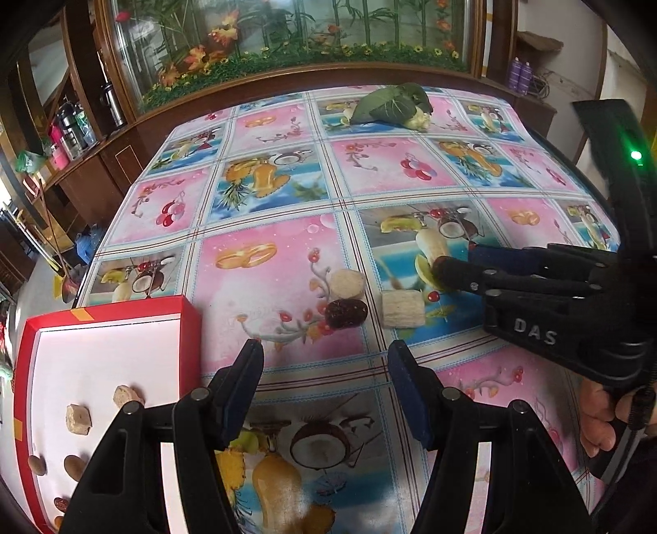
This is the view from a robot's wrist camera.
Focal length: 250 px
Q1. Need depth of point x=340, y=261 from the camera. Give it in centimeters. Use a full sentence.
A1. From where the picture was taken, point x=340, y=261 is about 19cm away.

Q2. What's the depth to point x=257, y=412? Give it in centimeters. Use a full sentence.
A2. From the viewpoint of this photo, point x=257, y=412 is 13cm away.

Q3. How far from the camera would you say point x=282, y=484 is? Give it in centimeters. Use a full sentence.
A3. The depth at point x=282, y=484 is 11cm.

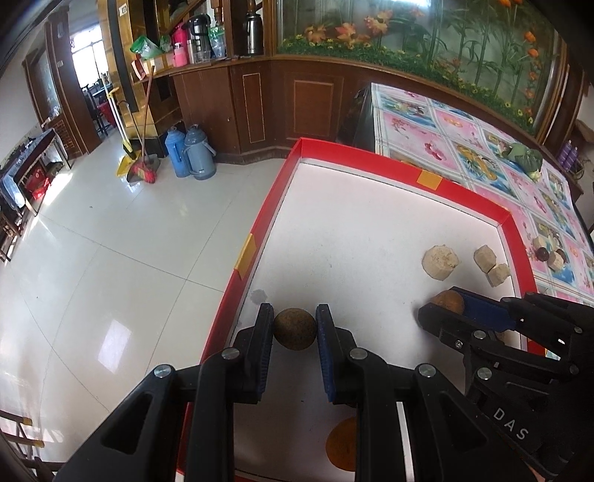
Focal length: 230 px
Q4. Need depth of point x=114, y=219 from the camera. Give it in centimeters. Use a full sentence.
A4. From where the picture was taken, point x=114, y=219 is about 123cm away.

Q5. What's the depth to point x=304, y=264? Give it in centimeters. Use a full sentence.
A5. From the viewpoint of this photo, point x=304, y=264 is 15cm away.

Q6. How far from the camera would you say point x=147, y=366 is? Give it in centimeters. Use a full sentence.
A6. The depth at point x=147, y=366 is 76cm.

